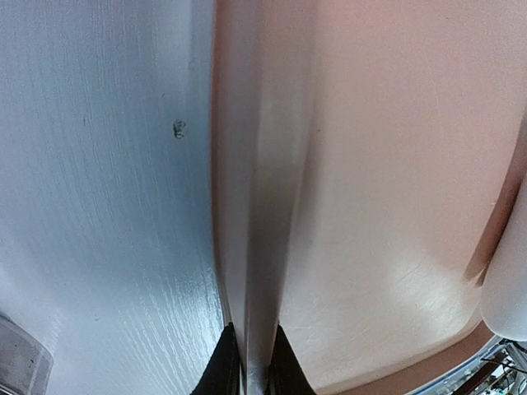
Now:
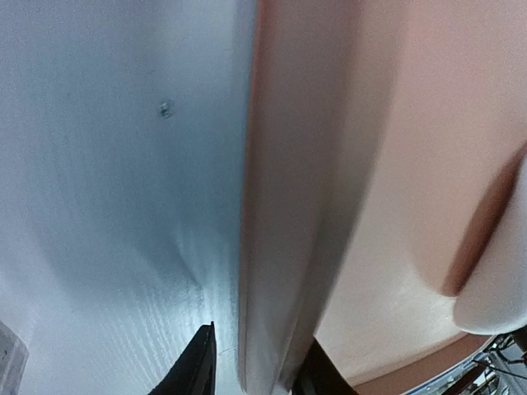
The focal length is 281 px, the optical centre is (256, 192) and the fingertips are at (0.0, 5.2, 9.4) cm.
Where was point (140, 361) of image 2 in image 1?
[162, 364]
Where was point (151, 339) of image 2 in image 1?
[173, 343]
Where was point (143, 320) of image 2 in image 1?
[165, 325]
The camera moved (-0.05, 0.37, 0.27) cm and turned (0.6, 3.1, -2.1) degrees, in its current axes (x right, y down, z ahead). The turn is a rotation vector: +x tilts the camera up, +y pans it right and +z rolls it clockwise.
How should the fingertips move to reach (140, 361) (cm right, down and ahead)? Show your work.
In image 1: (162, 364)
Lens distortion: too large to triangulate
Depth by eye ≈ 11.5 cm
Right of the camera ≈ -5.8 cm
Down from the camera ≈ 8.5 cm
From the fingertips = (right, down, depth) - fingertips = (-5.8, 8.5, 11.5) - (0.0, 5.2, 9.4) = (-5.8, 3.3, 2.1) cm
Is that point where the fingertips would close? no
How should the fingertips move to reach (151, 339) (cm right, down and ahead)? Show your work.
In image 1: (173, 343)
Lens distortion: too large to triangulate
Depth by eye ≈ 10.6 cm
Right of the camera ≈ -4.6 cm
Down from the camera ≈ 6.5 cm
From the fingertips = (right, down, depth) - fingertips = (-4.6, 6.5, 10.6) - (0.0, 5.2, 9.4) = (-4.6, 1.3, 1.2) cm
Is that point where the fingertips would close? maybe
